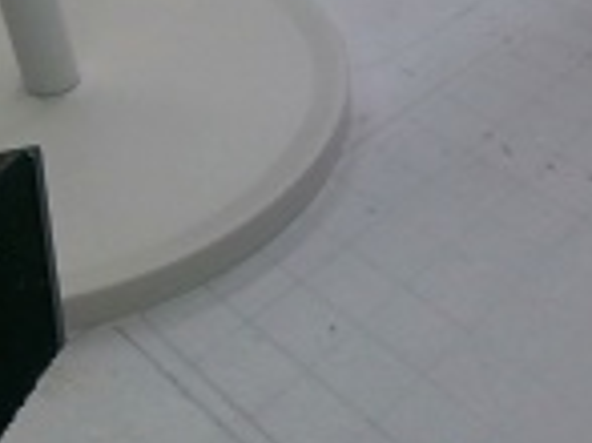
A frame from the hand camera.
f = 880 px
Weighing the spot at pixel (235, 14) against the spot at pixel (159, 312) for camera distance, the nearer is the spot at pixel (159, 312).
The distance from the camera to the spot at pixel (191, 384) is 238 mm.
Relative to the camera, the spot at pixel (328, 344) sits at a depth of 244 mm.
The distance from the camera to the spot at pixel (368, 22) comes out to 357 mm.
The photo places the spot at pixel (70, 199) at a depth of 275 mm.
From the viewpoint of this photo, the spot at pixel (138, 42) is 334 mm away.
